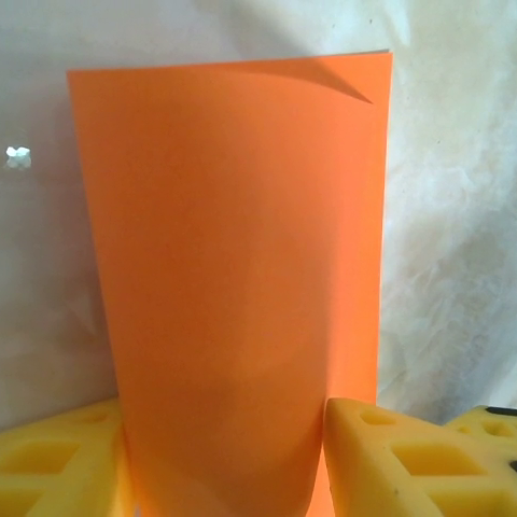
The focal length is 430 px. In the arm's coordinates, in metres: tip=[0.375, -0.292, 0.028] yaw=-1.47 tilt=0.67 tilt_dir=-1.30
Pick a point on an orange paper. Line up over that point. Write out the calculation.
Orange paper: pixel (234, 177)
Spot straight below the gripper: (234, 416)
Error right in the image ~ -0.003 m
Error up in the image ~ 0.053 m
Image right, in the arm's axes = (cos(yaw), sin(yaw)) = (cos(-1.47), sin(-1.47)) = (0.101, -0.995)
Image up, in the arm's axes = (-sin(yaw), cos(yaw)) = (0.995, 0.101)
Move = error right * image right + error up * image up = -0.003 * (0.101, -0.995) + 0.053 * (0.995, 0.101) = (0.052, 0.008) m
Target = tip + move = (0.375, -0.292) + (0.052, 0.008) = (0.427, -0.284) m
Distance to move = sqrt(0.052**2 + 0.008**2) = 0.053 m
Lined up to begin with (within 0.02 m)? 0.053 >= 0.02, so no
